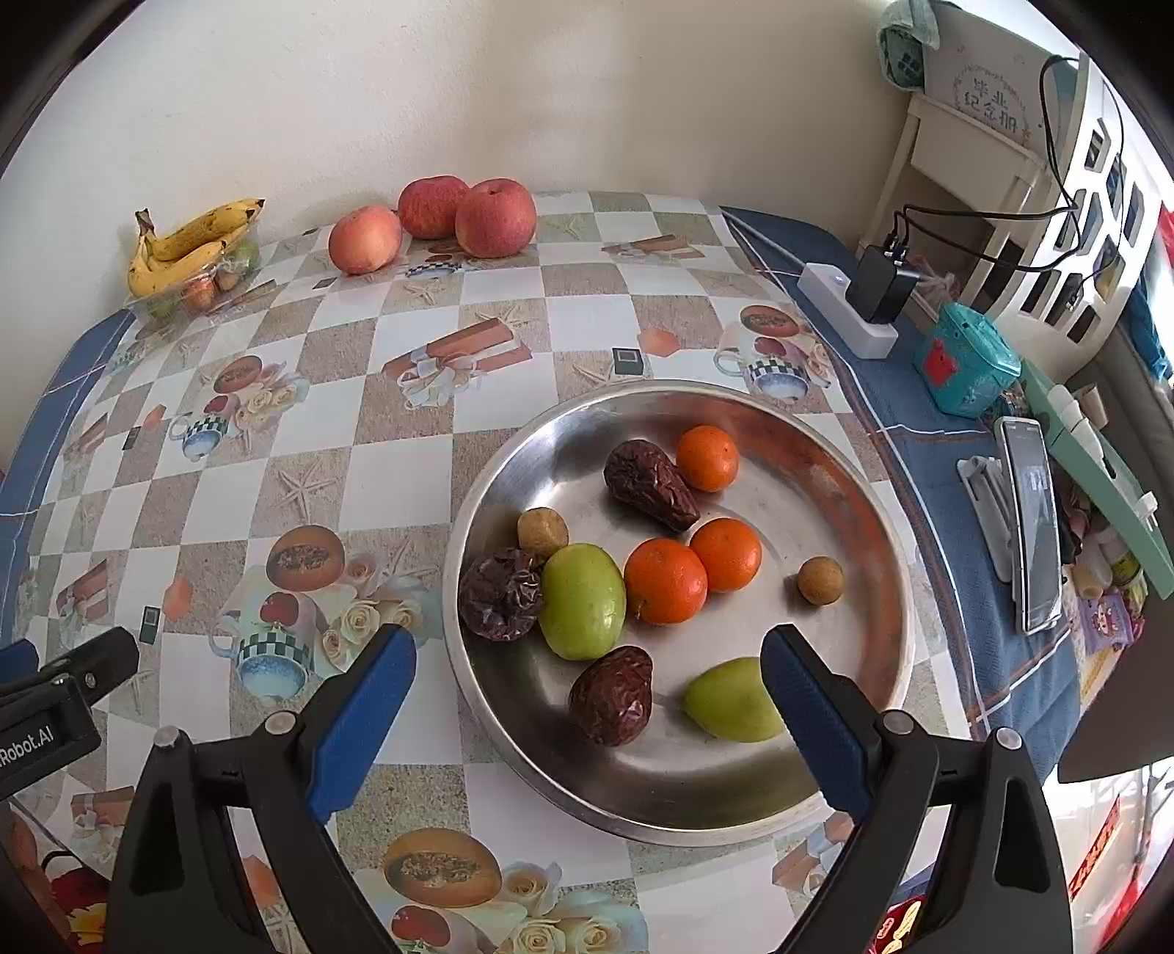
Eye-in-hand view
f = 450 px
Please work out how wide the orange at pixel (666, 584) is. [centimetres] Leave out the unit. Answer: 3.4
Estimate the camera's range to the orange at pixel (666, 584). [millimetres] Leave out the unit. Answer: 181
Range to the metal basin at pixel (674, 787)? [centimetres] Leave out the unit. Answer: 16.1
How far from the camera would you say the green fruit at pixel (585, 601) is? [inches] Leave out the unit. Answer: 6.9
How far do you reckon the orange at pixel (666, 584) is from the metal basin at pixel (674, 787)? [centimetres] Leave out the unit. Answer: 8.9
